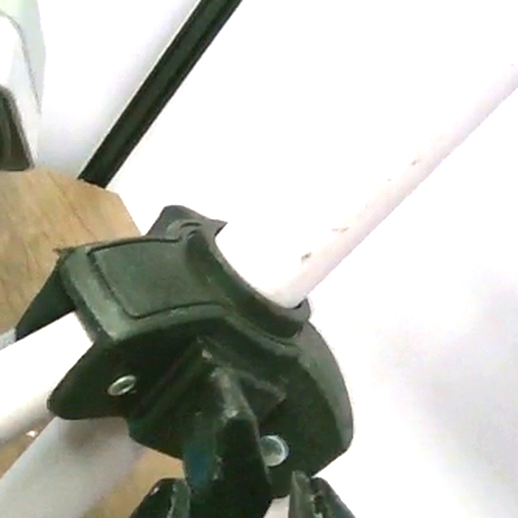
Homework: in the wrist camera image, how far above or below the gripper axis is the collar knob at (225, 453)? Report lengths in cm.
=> Nudge it 1.5 cm up.
